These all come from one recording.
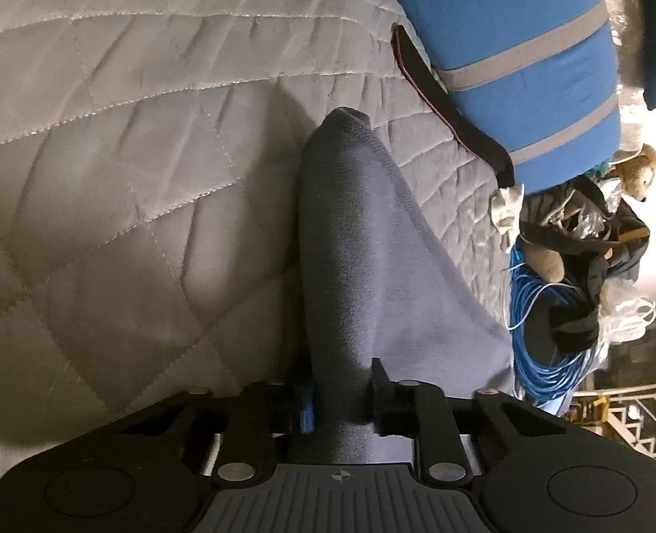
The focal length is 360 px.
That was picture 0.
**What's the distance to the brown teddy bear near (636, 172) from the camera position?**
~77.1 cm

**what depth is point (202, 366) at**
~11.6 cm

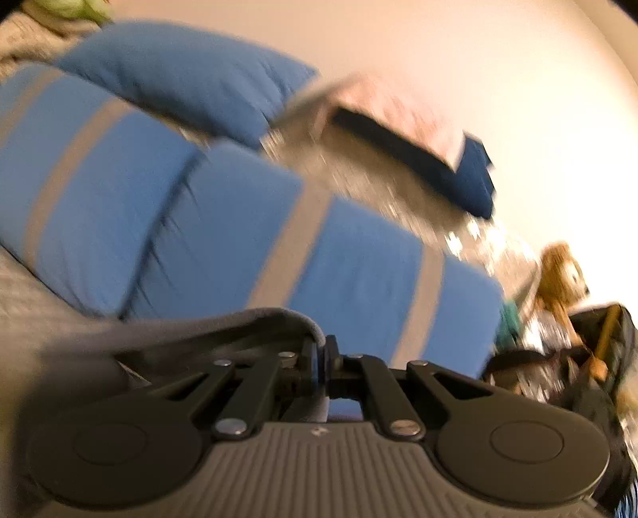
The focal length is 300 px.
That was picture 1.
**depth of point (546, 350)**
~40.4 cm

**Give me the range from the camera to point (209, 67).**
~41.4 cm

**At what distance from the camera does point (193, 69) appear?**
~40.7 cm

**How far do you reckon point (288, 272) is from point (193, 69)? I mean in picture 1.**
~40.8 cm

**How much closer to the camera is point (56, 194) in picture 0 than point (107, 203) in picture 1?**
24.9 cm

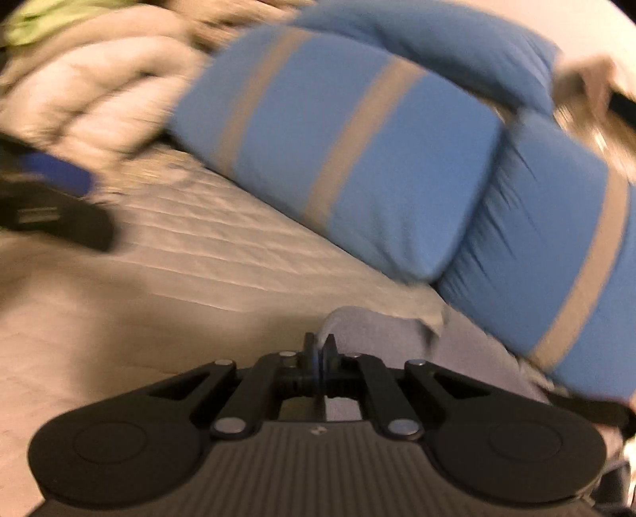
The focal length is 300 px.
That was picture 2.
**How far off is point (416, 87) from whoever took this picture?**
~36.1 cm

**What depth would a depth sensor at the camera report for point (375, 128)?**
~37.7 cm

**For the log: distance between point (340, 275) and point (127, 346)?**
~25.1 cm

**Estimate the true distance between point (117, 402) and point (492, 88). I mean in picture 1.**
~96.2 cm

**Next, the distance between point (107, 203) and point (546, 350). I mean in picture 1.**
~75.4 cm

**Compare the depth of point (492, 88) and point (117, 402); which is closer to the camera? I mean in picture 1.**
Point (117, 402)

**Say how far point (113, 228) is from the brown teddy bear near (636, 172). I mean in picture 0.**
~125.8 cm

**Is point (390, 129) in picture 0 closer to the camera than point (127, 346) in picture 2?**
No

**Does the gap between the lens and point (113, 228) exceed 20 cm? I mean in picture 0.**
No

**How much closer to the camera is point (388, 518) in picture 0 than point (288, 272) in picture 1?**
32.0 cm

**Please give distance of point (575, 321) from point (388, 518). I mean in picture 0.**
~83.7 cm

